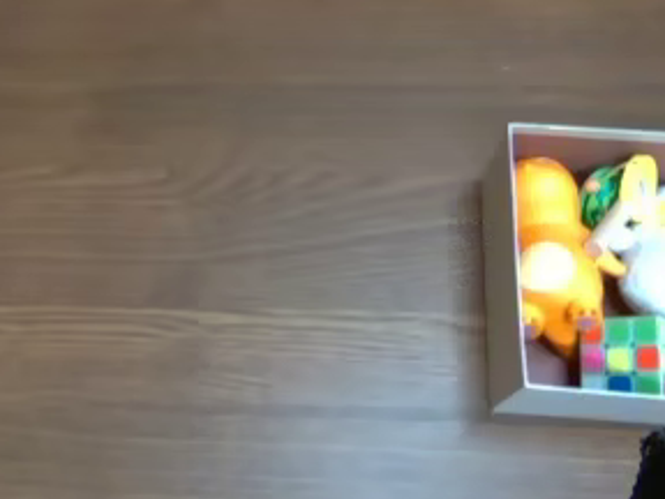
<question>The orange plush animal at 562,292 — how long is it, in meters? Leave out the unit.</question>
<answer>0.144</answer>
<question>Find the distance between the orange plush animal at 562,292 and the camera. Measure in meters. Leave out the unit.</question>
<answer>0.515</answer>
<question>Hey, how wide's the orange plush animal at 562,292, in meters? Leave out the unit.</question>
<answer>0.047</answer>
